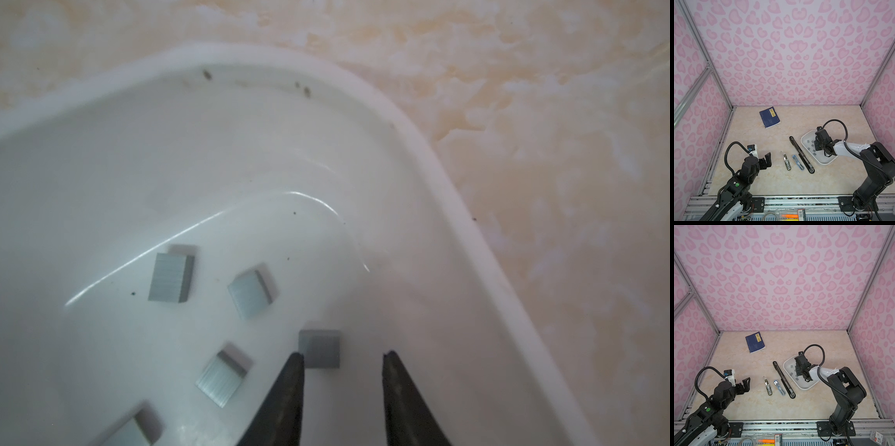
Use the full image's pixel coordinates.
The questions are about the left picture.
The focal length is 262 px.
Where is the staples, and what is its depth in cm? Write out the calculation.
Location: (170, 278)
Opposite edges: (152, 275), (190, 281)
Apparent size = sqrt((190 - 152)^2 + (281 - 275)^2) = 38 px
True size: about 1.5 cm
Depth = focal length * true size / apparent size = 262 * 1.5 / 38 = 10.3 cm
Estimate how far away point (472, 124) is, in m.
0.136
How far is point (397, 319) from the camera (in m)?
0.113
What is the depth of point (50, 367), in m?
0.105
